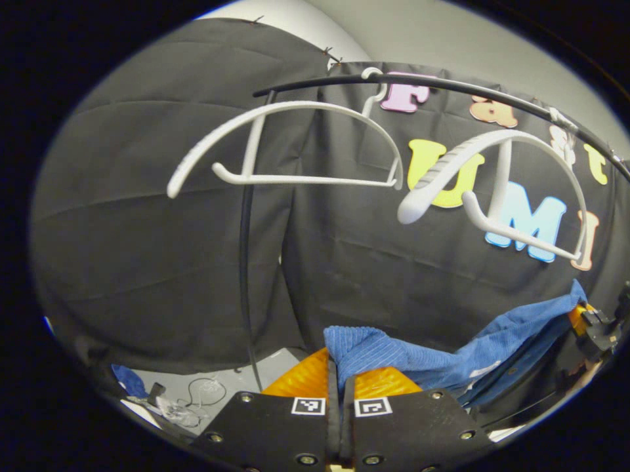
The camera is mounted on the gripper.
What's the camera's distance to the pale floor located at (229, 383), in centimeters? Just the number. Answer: 71.7
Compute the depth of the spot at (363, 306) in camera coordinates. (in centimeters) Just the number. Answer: 81.1
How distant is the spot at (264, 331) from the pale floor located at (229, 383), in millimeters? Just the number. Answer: 404
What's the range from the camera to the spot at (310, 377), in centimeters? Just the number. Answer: 8.7
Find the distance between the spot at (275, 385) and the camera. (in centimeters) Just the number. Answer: 7.7
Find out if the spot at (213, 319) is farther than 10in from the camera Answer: Yes.
